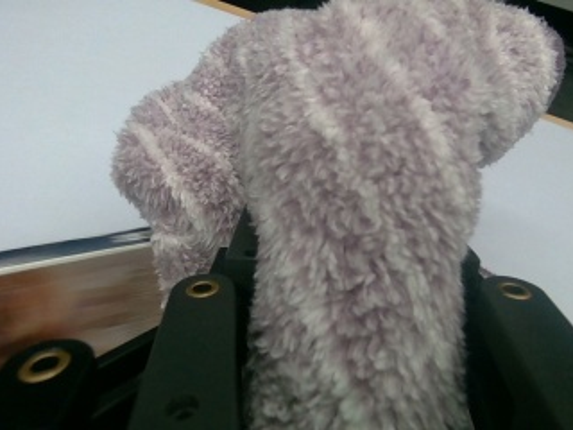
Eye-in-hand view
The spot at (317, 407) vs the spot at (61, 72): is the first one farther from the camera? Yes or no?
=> no
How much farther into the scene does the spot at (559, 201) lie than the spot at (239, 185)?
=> 14.6 cm
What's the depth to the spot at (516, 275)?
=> 21.1 cm
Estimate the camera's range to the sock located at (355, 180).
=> 7.1 cm
